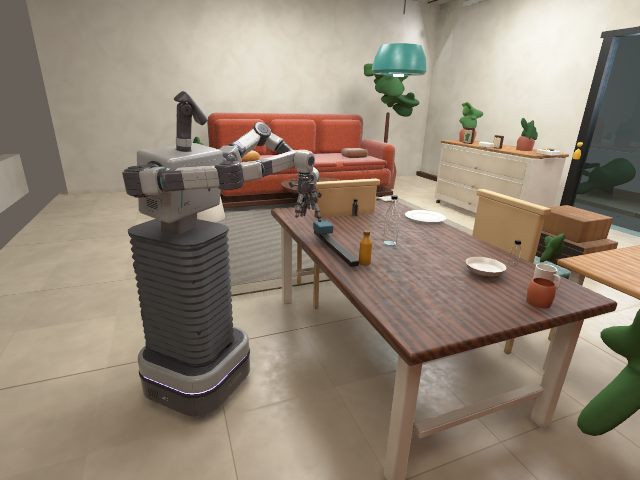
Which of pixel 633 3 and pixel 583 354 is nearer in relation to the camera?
pixel 583 354

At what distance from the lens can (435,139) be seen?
754.5cm

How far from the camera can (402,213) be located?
2709 mm

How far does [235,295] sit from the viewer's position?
9.826 feet

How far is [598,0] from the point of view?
452.4 centimetres

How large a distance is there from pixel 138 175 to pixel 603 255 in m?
2.400

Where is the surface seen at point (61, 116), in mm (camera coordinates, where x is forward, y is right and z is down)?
(5460, -3786, -1809)

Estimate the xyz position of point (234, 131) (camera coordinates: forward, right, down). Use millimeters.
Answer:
(5656, -1297, -1646)

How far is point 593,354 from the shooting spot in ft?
7.925

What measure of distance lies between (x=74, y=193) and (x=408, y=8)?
21.532 feet

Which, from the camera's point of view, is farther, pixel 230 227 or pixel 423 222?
pixel 230 227

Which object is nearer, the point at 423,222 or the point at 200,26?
the point at 423,222

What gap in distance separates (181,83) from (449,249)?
5.415 metres

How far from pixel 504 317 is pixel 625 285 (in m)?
0.804

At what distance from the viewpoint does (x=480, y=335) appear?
131.3cm

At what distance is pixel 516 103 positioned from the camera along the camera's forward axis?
5727 mm

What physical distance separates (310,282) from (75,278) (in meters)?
2.030

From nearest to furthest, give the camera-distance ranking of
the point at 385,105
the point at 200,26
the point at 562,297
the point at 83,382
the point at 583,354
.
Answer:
the point at 562,297 → the point at 83,382 → the point at 583,354 → the point at 200,26 → the point at 385,105

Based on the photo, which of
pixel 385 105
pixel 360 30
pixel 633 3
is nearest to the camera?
pixel 633 3

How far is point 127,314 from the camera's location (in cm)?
271.5

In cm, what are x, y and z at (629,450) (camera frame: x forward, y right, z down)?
(174.7, 145.1, 98.7)

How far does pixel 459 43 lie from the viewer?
6.670 m

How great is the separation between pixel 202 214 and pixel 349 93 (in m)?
3.932
